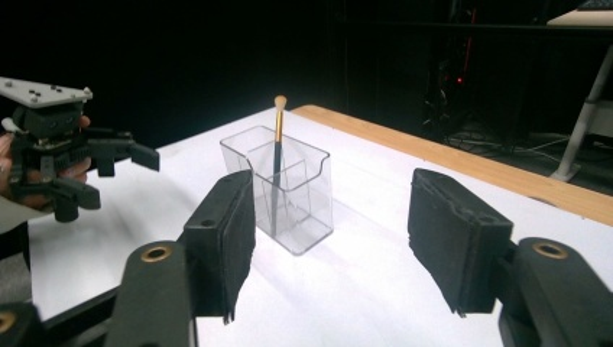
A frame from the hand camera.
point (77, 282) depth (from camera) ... 0.338 meters
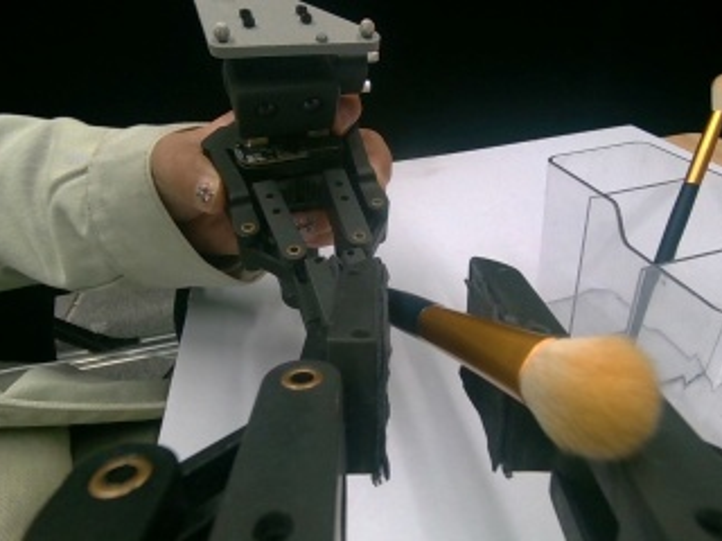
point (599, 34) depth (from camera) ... 1.044 meters
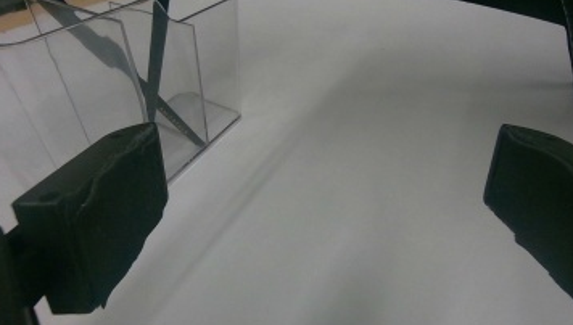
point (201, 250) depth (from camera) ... 0.177 meters
